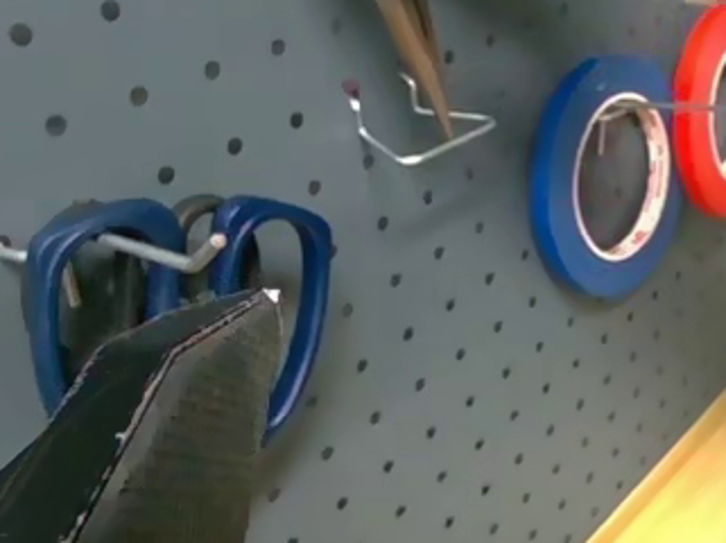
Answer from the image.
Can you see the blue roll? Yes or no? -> yes
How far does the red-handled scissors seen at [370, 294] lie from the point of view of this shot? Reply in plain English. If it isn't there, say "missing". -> missing
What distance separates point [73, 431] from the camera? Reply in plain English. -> Point [73, 431] sits about 7.5 centimetres away.
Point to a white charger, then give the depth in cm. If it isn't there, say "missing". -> missing
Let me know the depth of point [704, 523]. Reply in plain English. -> That's 45.0 centimetres.
